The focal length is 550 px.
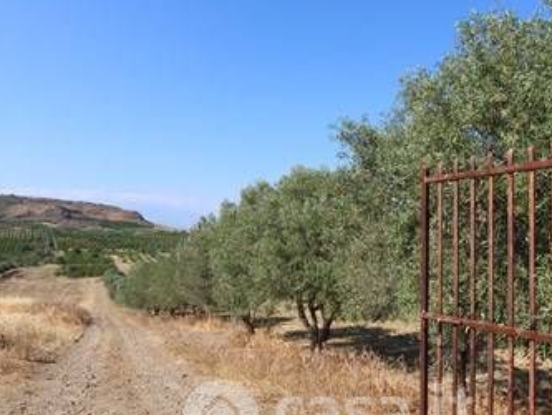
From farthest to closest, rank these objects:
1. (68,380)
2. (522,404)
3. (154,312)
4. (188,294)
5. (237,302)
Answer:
(154,312) → (188,294) → (237,302) → (68,380) → (522,404)

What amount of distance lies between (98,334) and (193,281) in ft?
16.7

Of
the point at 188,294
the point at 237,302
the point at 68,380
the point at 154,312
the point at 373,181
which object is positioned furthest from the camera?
the point at 154,312

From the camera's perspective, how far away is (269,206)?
18366mm

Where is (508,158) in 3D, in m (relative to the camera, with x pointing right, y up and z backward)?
(1.75, 0.37, -4.03)

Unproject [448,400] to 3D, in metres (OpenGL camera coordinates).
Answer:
(2.68, -3.01, -8.19)

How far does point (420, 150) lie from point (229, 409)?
15.4ft

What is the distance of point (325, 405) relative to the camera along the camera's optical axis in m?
7.72

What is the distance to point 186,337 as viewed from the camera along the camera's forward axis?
19.8 meters

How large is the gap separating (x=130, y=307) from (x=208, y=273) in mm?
21117

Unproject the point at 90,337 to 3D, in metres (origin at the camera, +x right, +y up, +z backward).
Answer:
(-7.42, -5.29, -22.72)

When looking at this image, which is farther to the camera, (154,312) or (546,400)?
(154,312)

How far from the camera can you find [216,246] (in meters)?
23.1

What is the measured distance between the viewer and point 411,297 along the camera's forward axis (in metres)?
7.12

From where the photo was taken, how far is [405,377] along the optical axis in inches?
376

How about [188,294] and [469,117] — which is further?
[188,294]

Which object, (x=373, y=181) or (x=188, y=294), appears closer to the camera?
(x=373, y=181)

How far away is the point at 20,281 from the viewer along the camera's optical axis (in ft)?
212

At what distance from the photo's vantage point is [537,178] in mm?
5224

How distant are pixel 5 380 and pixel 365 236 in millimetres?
7772

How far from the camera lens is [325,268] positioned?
14.8m

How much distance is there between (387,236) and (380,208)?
137cm

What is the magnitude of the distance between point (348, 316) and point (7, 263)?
72.3m
